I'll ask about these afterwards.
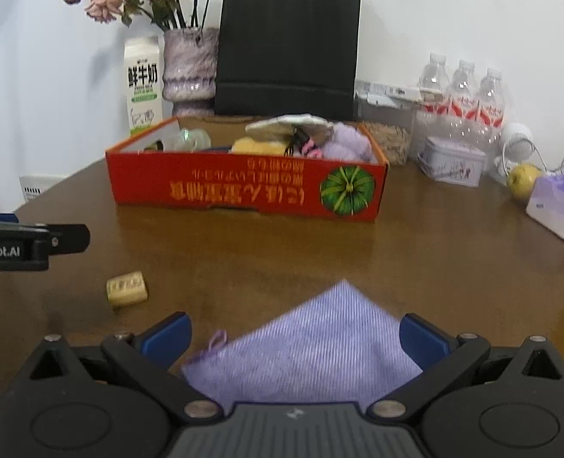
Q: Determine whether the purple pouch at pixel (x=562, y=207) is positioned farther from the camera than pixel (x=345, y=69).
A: Nope
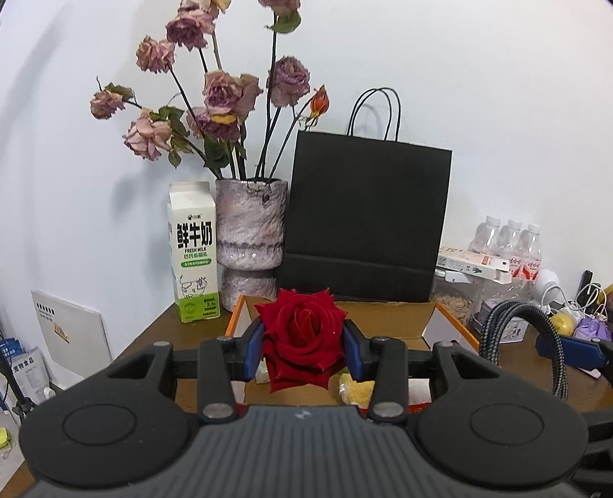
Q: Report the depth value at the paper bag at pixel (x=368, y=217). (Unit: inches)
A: The depth is 17.5 inches.
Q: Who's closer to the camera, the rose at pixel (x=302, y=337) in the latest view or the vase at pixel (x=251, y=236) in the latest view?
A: I'd say the rose.
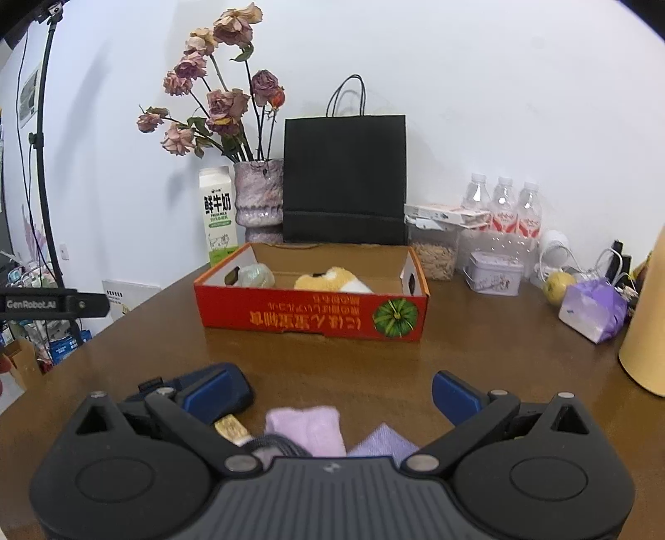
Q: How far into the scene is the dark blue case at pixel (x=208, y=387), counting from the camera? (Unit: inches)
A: Close to 4.1 inches.
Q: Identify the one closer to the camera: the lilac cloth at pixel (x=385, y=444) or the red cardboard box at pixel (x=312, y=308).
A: Going with the lilac cloth.
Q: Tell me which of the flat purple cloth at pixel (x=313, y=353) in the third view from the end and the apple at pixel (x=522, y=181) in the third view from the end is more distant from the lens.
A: The apple, by depth.
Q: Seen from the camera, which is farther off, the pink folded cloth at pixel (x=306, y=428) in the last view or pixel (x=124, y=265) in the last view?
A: It would be pixel (x=124, y=265) in the last view.
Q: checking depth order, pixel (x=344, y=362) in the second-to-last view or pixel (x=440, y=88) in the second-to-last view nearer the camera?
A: Pixel (x=344, y=362) in the second-to-last view is in front.
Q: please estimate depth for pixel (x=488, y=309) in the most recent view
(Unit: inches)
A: Close to 19.2 inches.
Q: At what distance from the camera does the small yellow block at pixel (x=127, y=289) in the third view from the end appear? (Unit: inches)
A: Roughly 8.6 inches.
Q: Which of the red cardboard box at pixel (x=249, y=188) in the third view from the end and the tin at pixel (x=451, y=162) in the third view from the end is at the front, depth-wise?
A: Pretty sure it's the red cardboard box.
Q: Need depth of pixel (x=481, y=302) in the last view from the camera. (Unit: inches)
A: 20.0 inches.
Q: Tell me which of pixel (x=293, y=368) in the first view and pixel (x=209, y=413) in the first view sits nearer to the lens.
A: It's pixel (x=209, y=413) in the first view.
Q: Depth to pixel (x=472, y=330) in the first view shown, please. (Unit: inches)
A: Pixel (x=472, y=330) in the first view shown sits about 8.1 inches away.
